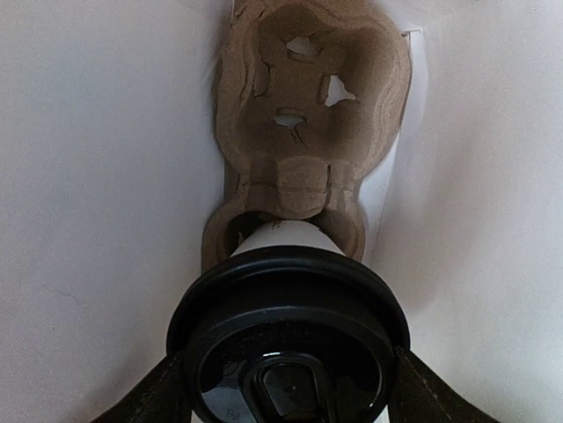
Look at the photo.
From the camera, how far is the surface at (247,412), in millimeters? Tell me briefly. Looking through the camera, the surface at (247,412) is about 80 millimeters away.
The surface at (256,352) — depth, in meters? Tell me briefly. The camera sees the surface at (256,352) at a depth of 0.078 meters.
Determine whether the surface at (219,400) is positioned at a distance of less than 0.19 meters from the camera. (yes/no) yes
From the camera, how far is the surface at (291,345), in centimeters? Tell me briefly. The distance from the camera to the surface at (291,345) is 7.8 centimeters.
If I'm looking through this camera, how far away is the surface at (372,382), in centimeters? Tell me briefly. The camera sees the surface at (372,382) at a depth of 8.0 centimeters.
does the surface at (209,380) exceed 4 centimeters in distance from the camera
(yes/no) yes
